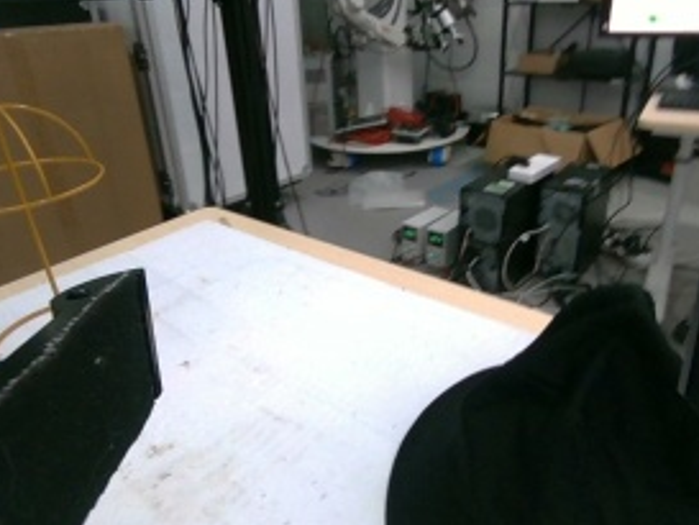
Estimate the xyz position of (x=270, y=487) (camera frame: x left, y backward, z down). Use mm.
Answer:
(59, -418, 169)

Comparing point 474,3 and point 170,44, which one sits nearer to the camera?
point 170,44

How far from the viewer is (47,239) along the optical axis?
6.710 ft

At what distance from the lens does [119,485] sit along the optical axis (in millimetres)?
429

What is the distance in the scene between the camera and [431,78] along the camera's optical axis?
12.221 feet

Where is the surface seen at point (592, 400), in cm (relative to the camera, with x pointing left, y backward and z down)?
(-12.8, -29.1, 7.3)

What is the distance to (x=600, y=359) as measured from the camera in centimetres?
29.7

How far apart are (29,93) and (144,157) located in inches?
17.92

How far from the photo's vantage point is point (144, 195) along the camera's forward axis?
88.50 inches

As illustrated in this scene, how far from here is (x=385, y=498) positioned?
15.91 inches

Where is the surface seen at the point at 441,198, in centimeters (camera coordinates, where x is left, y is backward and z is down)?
(-46.0, -276.0, -31.8)

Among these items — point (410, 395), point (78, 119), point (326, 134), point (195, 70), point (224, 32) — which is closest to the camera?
point (410, 395)

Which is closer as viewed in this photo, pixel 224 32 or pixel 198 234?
pixel 198 234

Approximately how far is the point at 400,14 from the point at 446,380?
9.359 ft

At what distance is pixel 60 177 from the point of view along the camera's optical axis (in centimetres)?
200.7

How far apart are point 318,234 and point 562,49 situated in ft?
6.27

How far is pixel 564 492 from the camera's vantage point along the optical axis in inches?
11.35

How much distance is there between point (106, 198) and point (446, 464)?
81.81 inches

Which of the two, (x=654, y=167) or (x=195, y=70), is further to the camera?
(x=654, y=167)

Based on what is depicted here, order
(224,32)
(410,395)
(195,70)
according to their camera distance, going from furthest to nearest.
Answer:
(224,32), (195,70), (410,395)

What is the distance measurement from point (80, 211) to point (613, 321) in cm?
214.7

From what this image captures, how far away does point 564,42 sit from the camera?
3205 mm

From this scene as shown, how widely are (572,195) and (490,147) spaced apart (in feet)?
3.80
